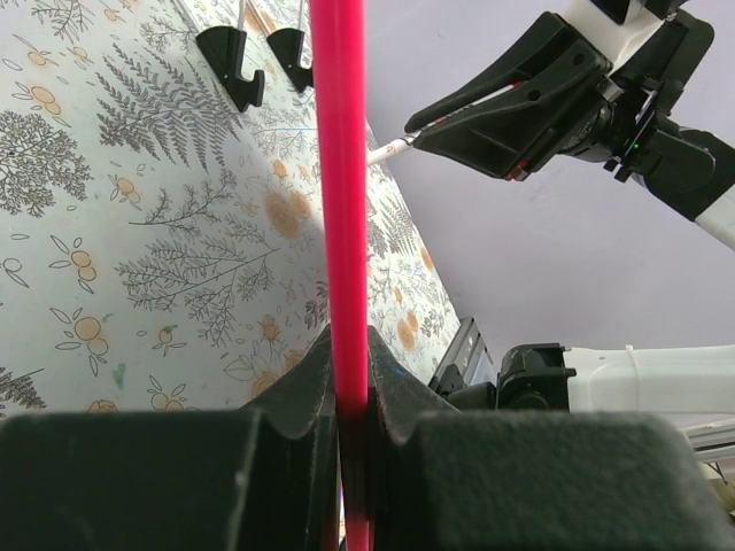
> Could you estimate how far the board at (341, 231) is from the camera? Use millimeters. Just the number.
70
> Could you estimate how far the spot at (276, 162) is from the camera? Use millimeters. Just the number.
427
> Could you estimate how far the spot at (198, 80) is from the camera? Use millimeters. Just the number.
368
